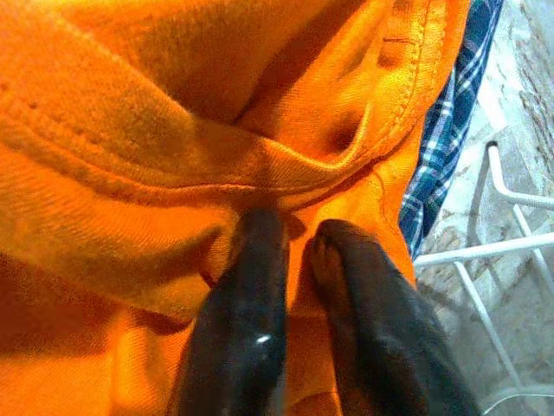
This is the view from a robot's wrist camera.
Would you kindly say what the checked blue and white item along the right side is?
It is a piece of plaid cloth, possibly a garment.

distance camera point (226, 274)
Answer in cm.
6.9 centimeters.

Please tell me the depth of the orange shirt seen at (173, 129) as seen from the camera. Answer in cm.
6.7 centimeters or so.

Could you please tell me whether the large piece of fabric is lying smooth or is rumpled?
Rumpled, with folds

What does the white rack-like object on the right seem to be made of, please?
Coated metal wire

